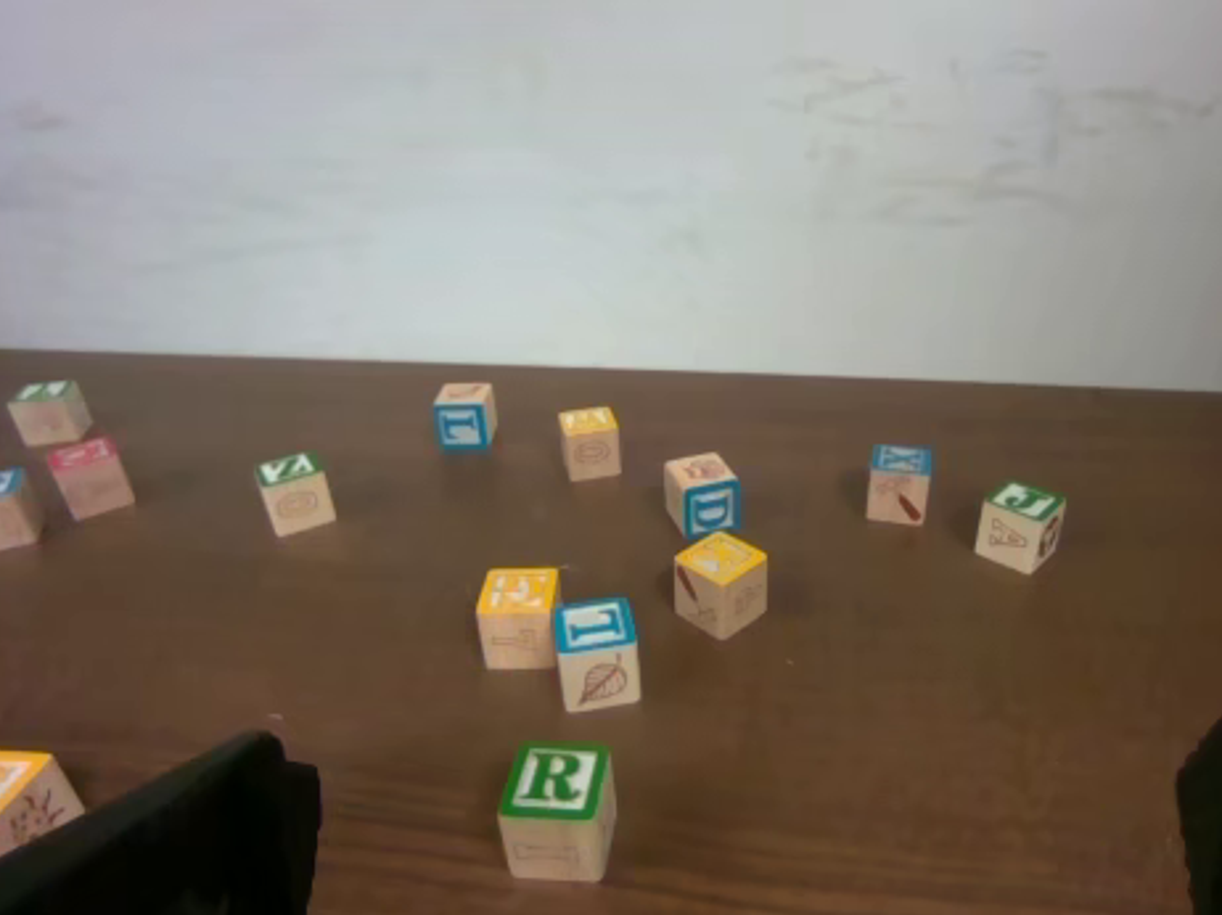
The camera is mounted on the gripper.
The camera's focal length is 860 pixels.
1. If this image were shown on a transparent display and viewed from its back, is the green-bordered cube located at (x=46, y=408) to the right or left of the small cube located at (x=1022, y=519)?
right
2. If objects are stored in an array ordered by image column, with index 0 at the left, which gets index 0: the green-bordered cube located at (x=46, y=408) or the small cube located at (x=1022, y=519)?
the green-bordered cube
